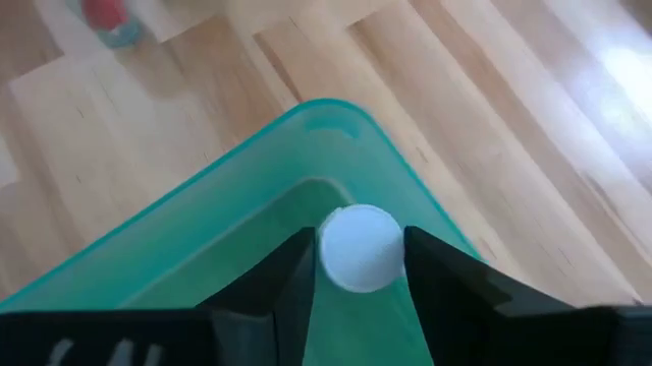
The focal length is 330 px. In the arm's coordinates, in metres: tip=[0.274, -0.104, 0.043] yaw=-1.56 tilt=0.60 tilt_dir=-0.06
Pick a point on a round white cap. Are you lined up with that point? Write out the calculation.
Round white cap: at (361, 249)
Spot straight below the gripper: (365, 240)
Error right in the image: about -0.003 m
Error up in the image: about -0.004 m
Image right, in the arm's axes = (cos(yaw), sin(yaw)) = (cos(-1.56), sin(-1.56)) = (0.011, -1.000)
Image up, in the arm's axes = (-sin(yaw), cos(yaw)) = (1.000, 0.011)
Move = error right * image right + error up * image up = -0.003 * (0.011, -1.000) + (-0.004) * (1.000, 0.011) = (-0.004, 0.003) m
New position = tip + move = (0.274, -0.104) + (-0.004, 0.003) = (0.270, -0.101) m
Distance to move = sqrt((-0.004)^2 + 0.003^2) = 0.005 m
Lined up (within 0.02 m)? 0.005 < 0.02, so yes
